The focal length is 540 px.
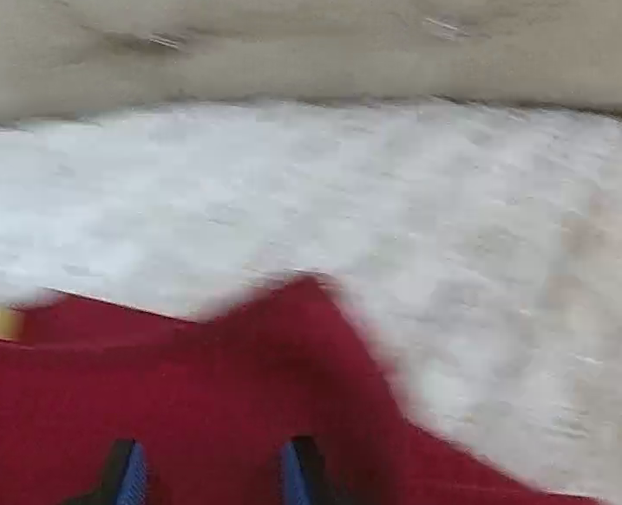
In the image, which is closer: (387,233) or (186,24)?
(387,233)

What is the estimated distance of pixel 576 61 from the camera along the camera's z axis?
27.8cm

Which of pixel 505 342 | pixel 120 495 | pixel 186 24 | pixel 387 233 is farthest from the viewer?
pixel 186 24

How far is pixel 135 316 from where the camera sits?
0.167 meters

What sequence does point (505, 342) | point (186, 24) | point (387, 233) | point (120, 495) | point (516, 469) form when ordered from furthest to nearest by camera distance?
point (186, 24) > point (387, 233) > point (505, 342) > point (516, 469) > point (120, 495)

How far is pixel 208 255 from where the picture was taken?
8.14 inches

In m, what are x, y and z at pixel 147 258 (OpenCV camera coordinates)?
(-0.065, 0.002, 0.206)

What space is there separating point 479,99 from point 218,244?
0.585ft

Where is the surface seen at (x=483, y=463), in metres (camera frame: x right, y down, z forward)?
(0.049, 0.056, 0.133)

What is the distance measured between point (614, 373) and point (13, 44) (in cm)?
32.6

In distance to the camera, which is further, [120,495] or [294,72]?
[294,72]

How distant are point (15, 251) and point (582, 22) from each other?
32.0cm

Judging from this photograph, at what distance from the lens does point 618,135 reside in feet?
0.929

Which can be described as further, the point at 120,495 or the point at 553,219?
the point at 553,219

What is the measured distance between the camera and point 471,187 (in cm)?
23.6

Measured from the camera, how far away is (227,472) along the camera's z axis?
0.405 feet

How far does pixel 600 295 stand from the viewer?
19.4cm

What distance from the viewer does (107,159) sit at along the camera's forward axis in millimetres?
256

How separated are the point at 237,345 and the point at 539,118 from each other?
23.6 cm

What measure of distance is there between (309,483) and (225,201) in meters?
0.157

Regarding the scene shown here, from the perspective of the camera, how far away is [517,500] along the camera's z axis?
4.62 inches

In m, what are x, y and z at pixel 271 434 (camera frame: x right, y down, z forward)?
(-0.010, 0.047, 0.133)

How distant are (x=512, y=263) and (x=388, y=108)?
122 mm
